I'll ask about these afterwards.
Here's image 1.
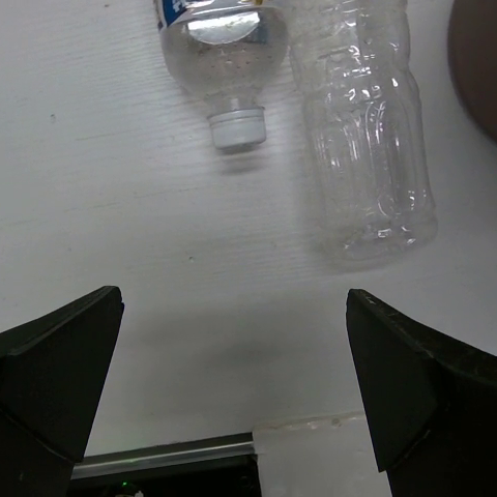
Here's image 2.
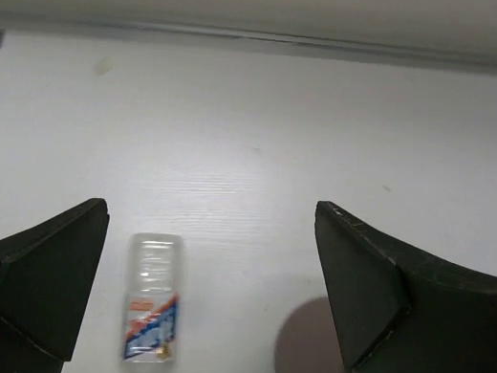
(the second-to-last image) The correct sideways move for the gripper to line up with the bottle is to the right.
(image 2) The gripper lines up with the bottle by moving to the left.
